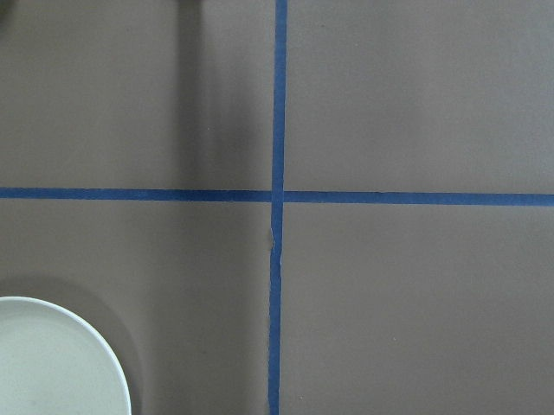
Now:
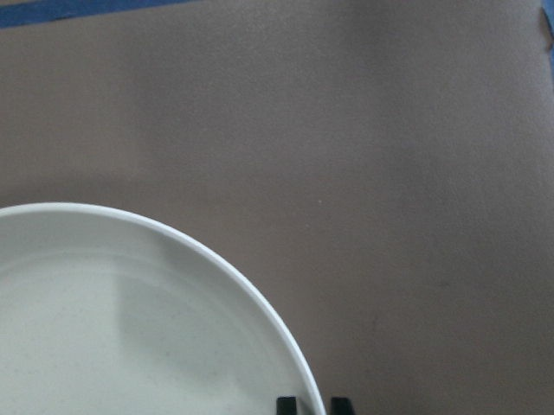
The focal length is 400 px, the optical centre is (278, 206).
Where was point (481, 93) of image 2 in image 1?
[237, 264]
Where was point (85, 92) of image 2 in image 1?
[53, 235]
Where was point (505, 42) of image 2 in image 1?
[253, 241]
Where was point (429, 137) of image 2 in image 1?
[210, 281]
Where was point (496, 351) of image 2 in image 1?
[226, 386]
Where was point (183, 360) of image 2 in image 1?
[81, 367]
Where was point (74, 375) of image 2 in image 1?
[32, 367]
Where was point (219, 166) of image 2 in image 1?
[110, 280]
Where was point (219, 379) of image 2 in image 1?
[97, 379]
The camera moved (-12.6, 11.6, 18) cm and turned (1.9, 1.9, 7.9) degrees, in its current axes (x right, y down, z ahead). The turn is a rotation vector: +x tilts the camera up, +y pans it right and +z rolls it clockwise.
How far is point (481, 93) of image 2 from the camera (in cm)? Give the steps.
In image 1: (237, 264)
Lens distortion: small
Corrected for the turn = (237, 264) rotated by (-1.9, -1.9, -7.9) degrees = (233, 284)
Parallax in x = 233 - 481 = -248 px
Pixels from centre = 233 - 278 = -45 px
Depth = (focal length * move right - pixels from centre * move ahead) / parallax = (400 * (-12.6) - (-45) * 18) / (-248) = (-5040 - (-810)) / (-248) = -4230 / (-248) = 17.1 cm
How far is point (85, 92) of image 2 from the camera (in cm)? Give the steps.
In image 1: (53, 235)
Lens distortion: small
Corrected for the turn = (53, 235) rotated by (-1.9, -1.9, -7.9) degrees = (41, 281)
Parallax in y = 281 - 92 = 189 px
Pixels from centre = 281 - 206 = 75 px
Depth = (focal length * move down - pixels from centre * move ahead) / parallax = (400 * 11.6 - 75 * 18) / 189 = (4640 - 1350) / 189 = 3290 / 189 = 17.4 cm
